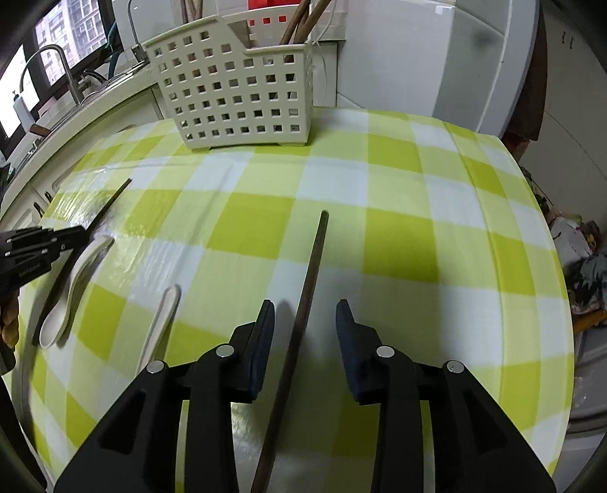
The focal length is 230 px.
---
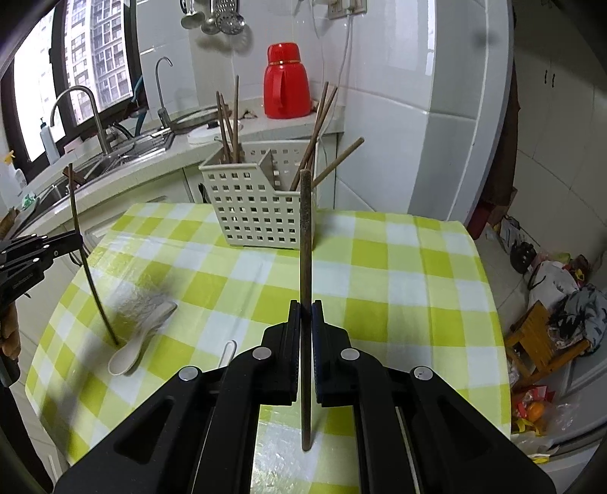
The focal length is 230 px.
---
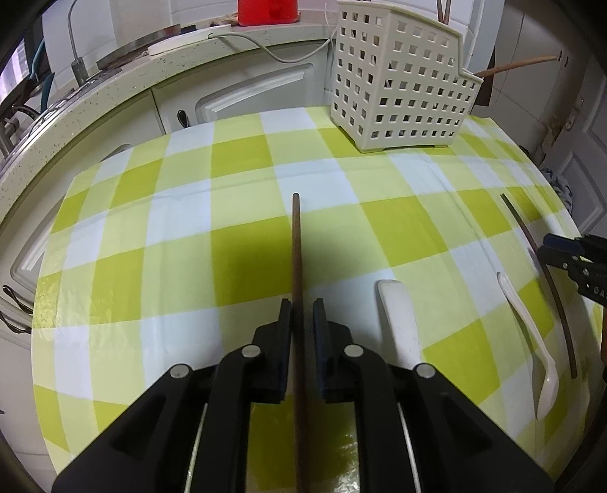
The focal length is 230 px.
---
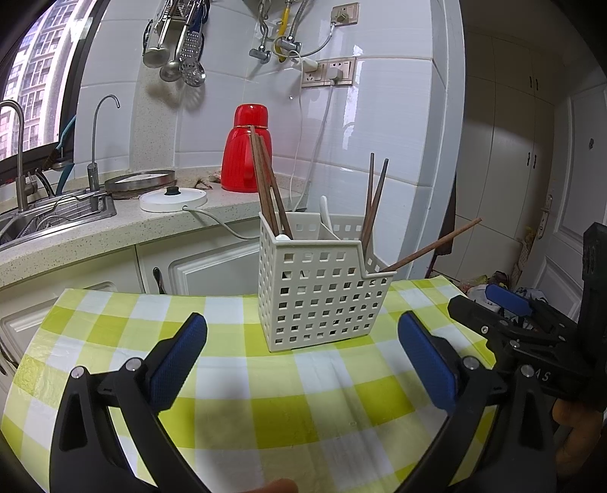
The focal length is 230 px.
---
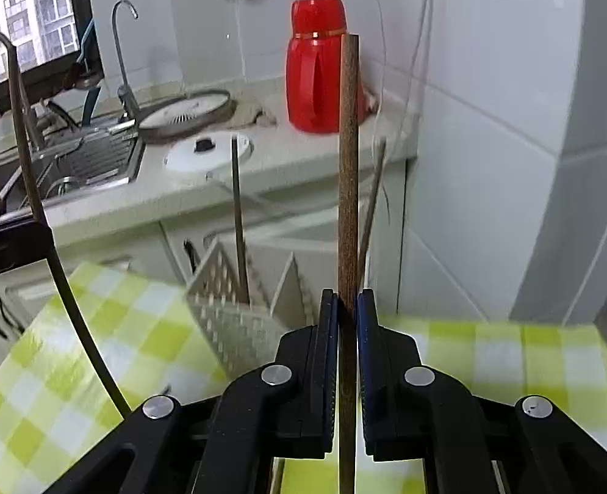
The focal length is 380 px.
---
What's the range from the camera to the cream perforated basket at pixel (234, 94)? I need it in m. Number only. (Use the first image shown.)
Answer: 0.169
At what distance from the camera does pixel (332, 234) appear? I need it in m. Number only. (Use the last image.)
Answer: 0.702
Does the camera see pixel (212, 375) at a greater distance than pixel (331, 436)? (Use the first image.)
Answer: Nope
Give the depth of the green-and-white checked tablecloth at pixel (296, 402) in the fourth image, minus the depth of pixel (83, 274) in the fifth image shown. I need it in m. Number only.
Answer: -0.367
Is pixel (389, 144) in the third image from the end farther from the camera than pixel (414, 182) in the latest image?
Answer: Nope
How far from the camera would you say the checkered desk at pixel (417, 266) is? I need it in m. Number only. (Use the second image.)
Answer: 0.329
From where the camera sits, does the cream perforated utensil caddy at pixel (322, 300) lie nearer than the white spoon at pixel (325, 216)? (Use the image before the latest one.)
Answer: Yep
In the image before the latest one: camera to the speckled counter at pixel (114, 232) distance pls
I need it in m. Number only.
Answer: 0.292
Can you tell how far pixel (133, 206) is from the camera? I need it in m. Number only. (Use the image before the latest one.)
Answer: 0.396
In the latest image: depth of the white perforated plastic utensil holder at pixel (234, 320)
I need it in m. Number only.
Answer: 0.302
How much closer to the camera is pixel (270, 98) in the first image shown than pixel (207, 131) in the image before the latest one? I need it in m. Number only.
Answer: 0.523
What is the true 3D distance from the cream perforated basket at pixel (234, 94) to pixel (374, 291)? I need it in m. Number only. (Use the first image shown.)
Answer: 0.199
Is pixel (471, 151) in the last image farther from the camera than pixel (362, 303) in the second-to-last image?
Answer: Yep
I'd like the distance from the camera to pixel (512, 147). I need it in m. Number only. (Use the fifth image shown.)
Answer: 0.381
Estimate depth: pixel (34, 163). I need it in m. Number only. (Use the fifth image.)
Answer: 0.780
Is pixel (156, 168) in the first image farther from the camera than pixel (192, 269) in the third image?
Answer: Yep
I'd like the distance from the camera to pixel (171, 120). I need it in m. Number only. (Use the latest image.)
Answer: 0.681
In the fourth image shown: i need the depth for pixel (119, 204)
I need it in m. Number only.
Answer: 0.402
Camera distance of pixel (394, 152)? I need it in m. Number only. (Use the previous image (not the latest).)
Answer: 0.454
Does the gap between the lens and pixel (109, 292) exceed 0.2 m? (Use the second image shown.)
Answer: Yep
